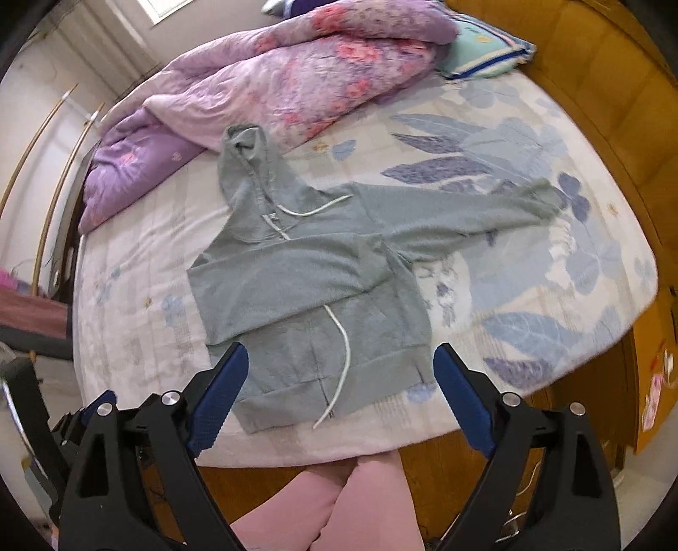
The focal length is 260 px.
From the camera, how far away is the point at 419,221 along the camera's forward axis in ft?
1.57

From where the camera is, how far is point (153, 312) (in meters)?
0.57

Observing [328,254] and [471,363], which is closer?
[471,363]

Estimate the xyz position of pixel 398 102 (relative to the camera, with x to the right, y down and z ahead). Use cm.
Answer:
(16.8, -48.5, 59.7)

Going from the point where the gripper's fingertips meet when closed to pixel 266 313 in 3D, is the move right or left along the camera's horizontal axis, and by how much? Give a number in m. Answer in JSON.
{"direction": "left", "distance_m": 0.141}

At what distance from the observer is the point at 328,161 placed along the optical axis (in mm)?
579

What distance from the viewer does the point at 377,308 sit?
0.46m

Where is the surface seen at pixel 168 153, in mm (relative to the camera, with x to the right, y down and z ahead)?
(-554, -407, 654)

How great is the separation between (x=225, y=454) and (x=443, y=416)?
1.516 feet

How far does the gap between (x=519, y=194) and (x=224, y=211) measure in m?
0.70

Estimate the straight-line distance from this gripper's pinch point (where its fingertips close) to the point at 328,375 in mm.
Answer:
344

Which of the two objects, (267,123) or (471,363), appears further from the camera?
(267,123)

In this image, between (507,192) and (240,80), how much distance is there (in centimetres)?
77.7

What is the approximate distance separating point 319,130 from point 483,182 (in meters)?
0.42

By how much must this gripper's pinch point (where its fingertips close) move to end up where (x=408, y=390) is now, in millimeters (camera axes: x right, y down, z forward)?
(121, 161, 288)

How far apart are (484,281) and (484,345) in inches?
4.70

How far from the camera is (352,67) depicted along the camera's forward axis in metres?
0.50

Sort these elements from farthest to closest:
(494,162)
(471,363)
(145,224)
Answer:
(145,224) > (494,162) > (471,363)

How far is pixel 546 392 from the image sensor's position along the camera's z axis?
0.74 meters

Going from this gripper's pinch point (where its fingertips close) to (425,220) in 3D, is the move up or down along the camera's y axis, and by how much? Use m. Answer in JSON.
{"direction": "up", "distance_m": 0.147}

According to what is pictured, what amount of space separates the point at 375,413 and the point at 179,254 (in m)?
0.60

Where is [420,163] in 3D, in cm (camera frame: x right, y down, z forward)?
(18.5, -25.8, 53.2)

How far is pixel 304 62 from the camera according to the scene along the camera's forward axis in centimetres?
52.6

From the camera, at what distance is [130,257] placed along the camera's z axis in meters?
0.65

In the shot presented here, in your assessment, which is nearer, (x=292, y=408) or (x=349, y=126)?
(x=292, y=408)

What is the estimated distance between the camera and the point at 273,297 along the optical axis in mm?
502

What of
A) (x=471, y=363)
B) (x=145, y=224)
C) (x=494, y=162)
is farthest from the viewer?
(x=145, y=224)
